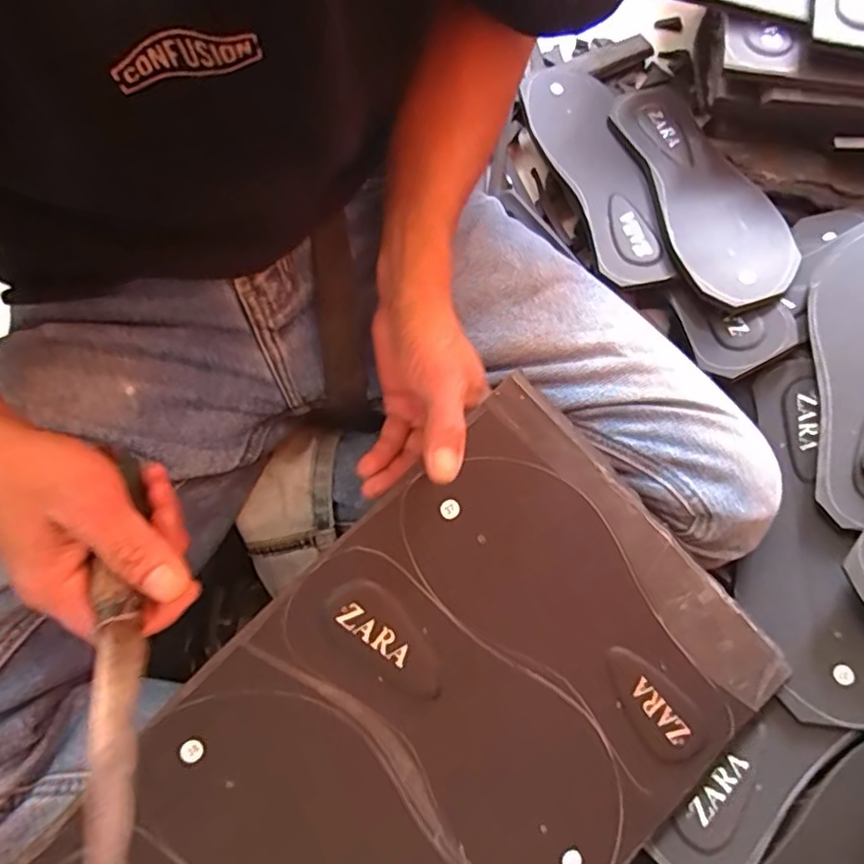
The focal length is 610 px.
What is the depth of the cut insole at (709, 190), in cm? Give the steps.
Endpoints: (655, 87), (762, 303)
Actual size ≈ 21.4 cm
Size in the image = √((762 − 655)² + (303 − 87)²) = 241 px
Distance from the camera = focal length × actual size / size in the image = 610 × 21.4 / 241 = 54.2 cm
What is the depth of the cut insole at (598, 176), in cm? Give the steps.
Endpoints: (552, 66), (641, 286)
Actual size ≈ 21.6 cm
Size in the image = √((641 − 552)² + (286 − 66)²) = 237 px
Distance from the camera = focal length × actual size / size in the image = 610 × 21.6 / 237 = 55.6 cm
